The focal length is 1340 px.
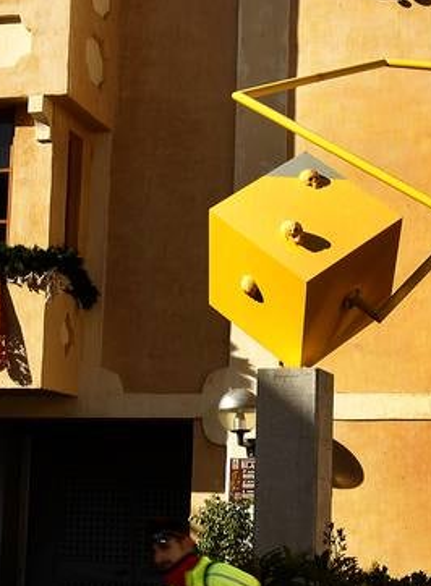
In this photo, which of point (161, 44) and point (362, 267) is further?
point (161, 44)

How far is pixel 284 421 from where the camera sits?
8.95 meters

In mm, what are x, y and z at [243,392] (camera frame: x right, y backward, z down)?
(304, -14300, 1063)

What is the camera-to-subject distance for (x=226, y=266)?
981 cm

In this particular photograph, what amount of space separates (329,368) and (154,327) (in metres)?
2.12

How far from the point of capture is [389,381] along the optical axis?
14.2m

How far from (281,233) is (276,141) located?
18.9 feet

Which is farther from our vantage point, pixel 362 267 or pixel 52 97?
pixel 52 97

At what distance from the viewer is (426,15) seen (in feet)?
48.8

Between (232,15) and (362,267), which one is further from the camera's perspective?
(232,15)

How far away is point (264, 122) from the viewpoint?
15.1 metres

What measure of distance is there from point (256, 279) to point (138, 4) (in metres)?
7.16

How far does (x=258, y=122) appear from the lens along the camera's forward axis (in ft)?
49.5

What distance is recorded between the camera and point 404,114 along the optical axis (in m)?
14.7

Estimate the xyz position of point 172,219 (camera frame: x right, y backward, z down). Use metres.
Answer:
(-0.48, -15.23, -0.83)

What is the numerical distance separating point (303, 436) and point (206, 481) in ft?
19.5

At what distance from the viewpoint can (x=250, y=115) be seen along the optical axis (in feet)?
49.7

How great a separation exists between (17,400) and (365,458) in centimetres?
396

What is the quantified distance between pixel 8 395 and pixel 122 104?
361 centimetres

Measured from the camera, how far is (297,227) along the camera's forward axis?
9335 mm

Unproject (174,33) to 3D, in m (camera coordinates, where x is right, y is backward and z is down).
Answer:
(-0.47, -15.62, -3.01)
